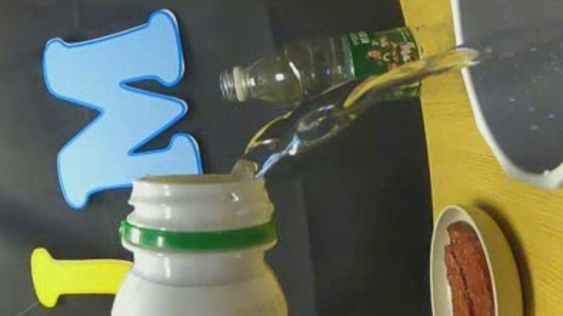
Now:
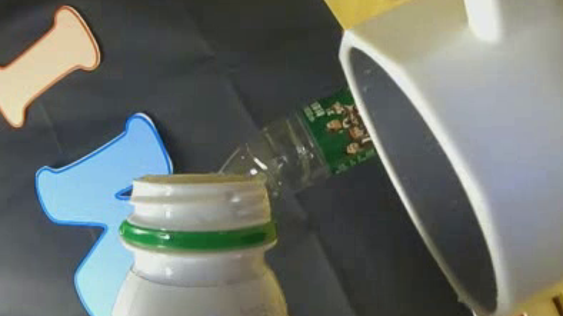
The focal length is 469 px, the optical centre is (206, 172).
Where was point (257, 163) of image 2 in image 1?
[283, 68]
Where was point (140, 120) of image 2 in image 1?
[165, 17]
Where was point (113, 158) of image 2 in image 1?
[128, 45]
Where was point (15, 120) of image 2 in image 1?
out of view
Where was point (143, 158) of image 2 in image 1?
[158, 52]
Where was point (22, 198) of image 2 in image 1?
[26, 63]
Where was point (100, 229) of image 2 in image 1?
[96, 112]
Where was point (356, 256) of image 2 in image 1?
[327, 203]
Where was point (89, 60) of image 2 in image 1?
out of view
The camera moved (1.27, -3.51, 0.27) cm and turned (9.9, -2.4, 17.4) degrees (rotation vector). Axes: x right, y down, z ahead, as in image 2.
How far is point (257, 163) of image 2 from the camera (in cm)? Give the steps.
Match in image 1: (283, 68)
Lens distortion: too large to triangulate
Estimated depth ≈ 32.0 cm
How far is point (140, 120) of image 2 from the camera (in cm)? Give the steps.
Match in image 1: (165, 17)
Lens distortion: too large to triangulate
Estimated depth ≈ 82.3 cm
